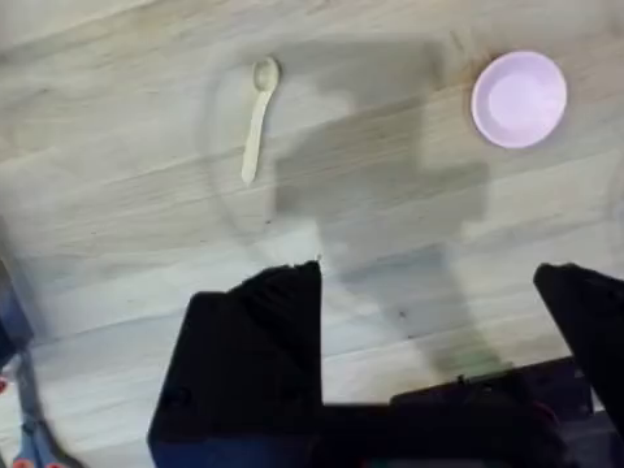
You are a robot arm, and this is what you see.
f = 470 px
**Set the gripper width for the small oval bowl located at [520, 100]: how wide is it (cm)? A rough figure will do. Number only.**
8

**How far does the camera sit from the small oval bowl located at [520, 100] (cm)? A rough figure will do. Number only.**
41

